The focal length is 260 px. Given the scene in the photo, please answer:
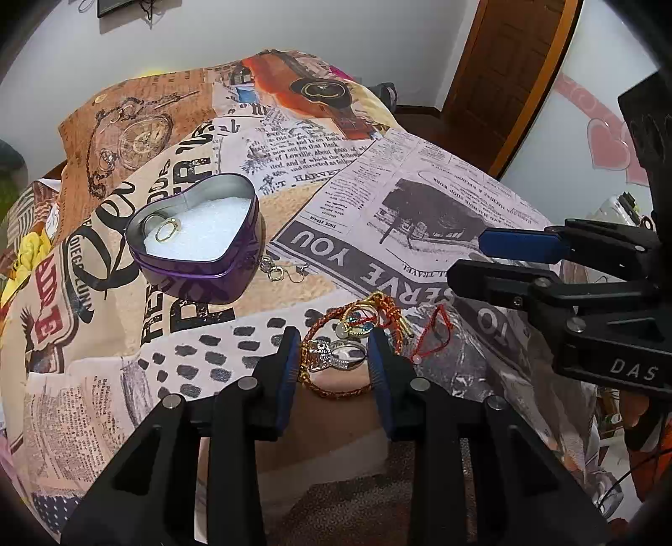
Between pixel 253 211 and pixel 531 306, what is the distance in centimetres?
15.8

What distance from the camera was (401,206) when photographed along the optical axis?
0.700 ft

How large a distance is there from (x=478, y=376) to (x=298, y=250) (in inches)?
5.46

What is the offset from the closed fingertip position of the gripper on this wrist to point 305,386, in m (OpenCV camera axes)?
(-0.014, 0.020, -0.018)

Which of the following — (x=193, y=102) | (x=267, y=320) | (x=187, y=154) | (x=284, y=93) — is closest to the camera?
(x=267, y=320)

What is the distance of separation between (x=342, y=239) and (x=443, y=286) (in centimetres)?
7.8

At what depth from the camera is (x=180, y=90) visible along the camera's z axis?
15.06 inches

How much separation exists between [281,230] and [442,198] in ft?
0.49

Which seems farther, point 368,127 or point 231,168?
point 368,127

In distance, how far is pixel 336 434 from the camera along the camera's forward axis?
0.313ft

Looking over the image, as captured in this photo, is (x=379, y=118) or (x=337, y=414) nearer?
(x=337, y=414)

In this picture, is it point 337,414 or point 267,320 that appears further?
point 267,320

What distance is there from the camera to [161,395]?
0.10 m

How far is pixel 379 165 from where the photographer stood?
25.3 cm

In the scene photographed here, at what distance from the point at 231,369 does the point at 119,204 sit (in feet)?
0.80

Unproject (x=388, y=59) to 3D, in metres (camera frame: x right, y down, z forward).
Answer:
(0.349, -1.419, 1.272)

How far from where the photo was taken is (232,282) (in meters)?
0.14

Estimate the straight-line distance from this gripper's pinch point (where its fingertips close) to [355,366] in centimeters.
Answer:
1.8

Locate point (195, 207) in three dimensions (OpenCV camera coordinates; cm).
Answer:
(-10.7, -4.8, 17.0)

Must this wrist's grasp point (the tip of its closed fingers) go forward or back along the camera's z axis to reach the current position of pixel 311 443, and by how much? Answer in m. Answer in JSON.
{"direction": "back", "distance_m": 0.039}

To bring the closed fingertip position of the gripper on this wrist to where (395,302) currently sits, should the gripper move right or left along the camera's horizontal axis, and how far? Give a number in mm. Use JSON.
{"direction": "right", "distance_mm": 36}

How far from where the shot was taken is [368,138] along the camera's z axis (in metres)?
0.29

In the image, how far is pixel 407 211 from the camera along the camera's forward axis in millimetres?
210

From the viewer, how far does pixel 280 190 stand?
218 mm

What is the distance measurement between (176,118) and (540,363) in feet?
2.03

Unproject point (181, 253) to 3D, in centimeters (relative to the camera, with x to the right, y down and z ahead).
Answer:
(-9.4, -1.0, 13.7)

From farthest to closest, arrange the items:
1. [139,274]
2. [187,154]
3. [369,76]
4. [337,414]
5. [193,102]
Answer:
[369,76] > [193,102] > [187,154] > [139,274] > [337,414]
